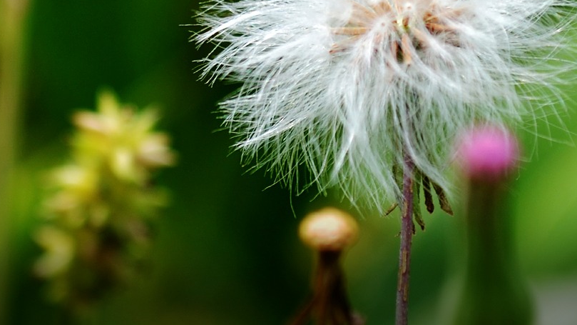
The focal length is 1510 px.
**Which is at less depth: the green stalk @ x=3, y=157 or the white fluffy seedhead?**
The white fluffy seedhead

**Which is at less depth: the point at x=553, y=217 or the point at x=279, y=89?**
The point at x=279, y=89

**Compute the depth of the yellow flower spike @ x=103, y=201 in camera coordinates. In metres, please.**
Roughly 0.106 m

